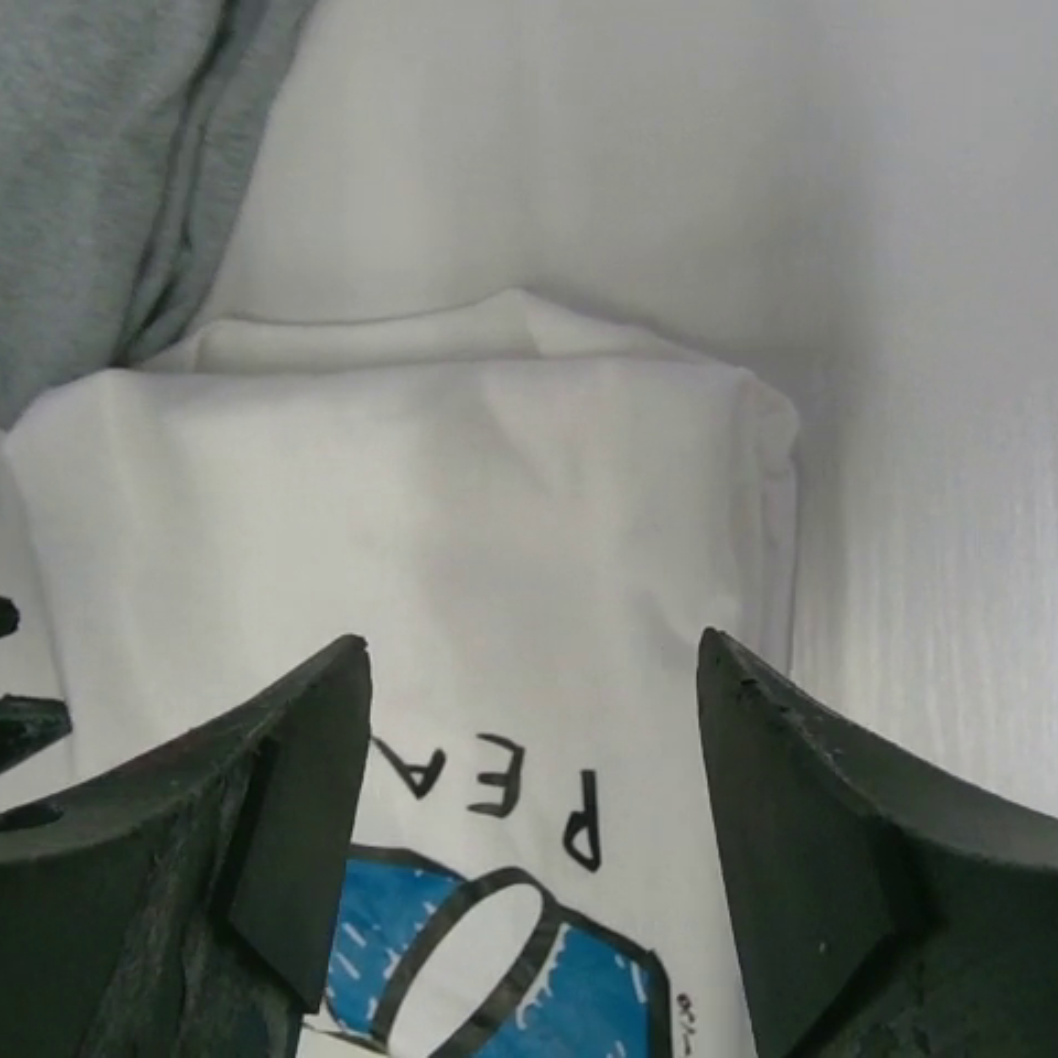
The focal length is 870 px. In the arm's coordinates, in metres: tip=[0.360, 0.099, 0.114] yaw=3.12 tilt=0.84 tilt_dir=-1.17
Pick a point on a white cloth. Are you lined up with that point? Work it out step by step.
White cloth: at (536, 527)
Going straight down, the gripper lands at: (679, 574)
Error right in the image ≈ -0.039 m
Error up in the image ≈ 0.011 m
Image right, in the arm's axes = (cos(yaw), sin(yaw)) = (cos(3.12), sin(3.12)) = (-1.000, 0.022)
Image up, in the arm's axes = (-sin(yaw), cos(yaw)) = (-0.022, -1.000)
Move = error right * image right + error up * image up = -0.039 * (-1.000, 0.022) + 0.011 * (-0.022, -1.000) = (0.039, -0.012) m
New position = tip + move = (0.360, 0.099) + (0.039, -0.012) = (0.399, 0.087) m
Distance to move = sqrt(0.039^2 + (-0.012)^2) = 0.041 m
Lined up (within 0.02 m)? 0.041 >= 0.02, so no
